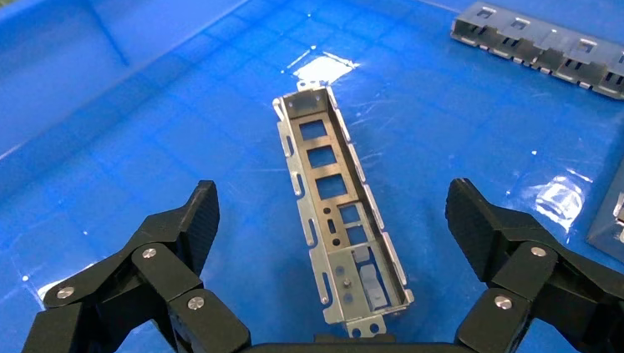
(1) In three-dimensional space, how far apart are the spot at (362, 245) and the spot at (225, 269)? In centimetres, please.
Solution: approximately 6.8 centimetres
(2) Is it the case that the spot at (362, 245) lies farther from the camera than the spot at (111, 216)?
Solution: no
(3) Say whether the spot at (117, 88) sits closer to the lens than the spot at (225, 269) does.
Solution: no
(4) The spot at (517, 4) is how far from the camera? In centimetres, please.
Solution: approximately 24.5 centimetres
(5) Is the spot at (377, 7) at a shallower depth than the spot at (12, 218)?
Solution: no
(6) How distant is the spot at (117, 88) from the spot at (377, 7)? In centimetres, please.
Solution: approximately 20.5 centimetres
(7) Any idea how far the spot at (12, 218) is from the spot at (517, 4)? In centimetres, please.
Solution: approximately 34.2 centimetres
